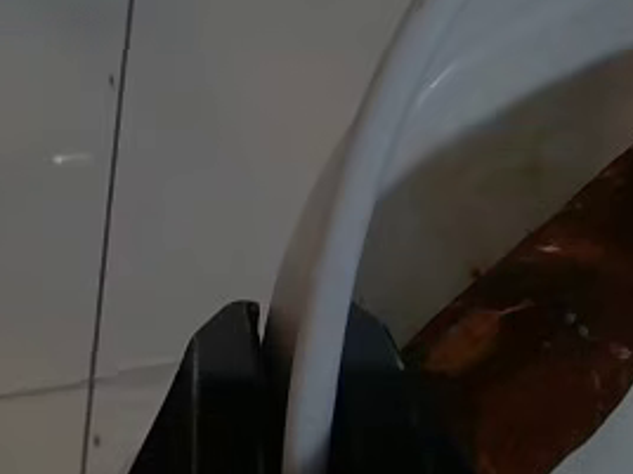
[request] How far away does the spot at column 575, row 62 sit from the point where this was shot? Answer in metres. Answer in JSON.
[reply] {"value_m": 0.139}
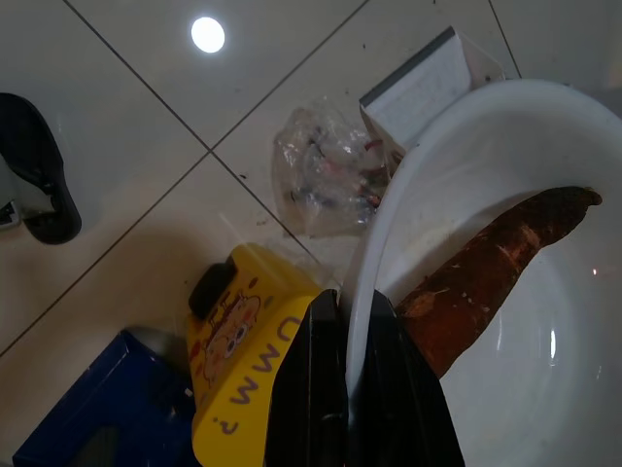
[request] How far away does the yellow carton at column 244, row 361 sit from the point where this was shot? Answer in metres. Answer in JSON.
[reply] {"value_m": 0.386}
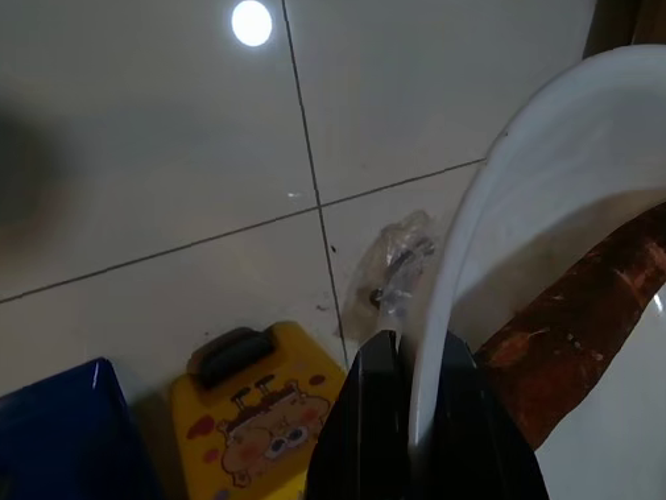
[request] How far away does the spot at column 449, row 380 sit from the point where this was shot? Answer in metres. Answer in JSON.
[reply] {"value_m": 0.077}
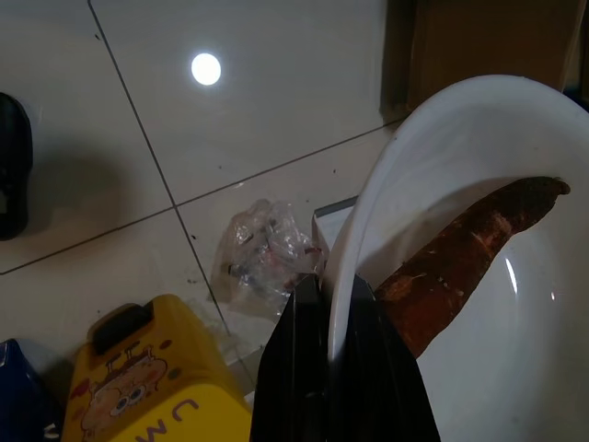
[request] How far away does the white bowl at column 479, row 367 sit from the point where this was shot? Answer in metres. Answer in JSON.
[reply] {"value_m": 0.153}
